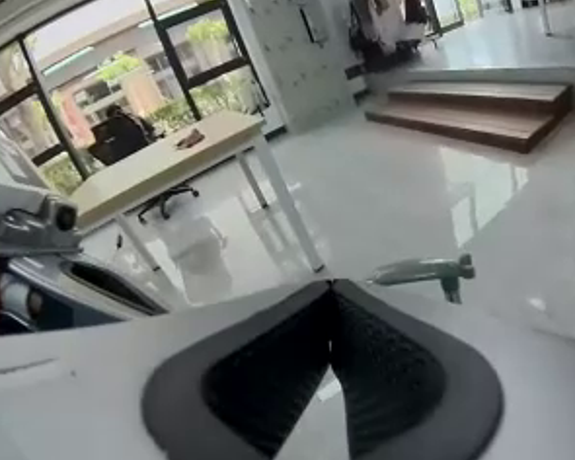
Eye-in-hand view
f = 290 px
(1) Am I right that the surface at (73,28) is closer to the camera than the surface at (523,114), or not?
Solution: no
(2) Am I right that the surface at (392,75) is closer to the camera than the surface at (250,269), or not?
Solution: no
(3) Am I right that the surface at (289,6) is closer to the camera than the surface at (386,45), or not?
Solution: yes
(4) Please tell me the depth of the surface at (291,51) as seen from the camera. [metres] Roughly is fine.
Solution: About 2.7 m from the camera.
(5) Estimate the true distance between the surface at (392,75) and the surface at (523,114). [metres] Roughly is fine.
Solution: It's about 1.8 m.
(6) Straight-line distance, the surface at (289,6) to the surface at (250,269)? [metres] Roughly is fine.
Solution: Straight line: 2.6 m.
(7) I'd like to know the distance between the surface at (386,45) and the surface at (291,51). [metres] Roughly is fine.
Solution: The distance is about 1.3 m.
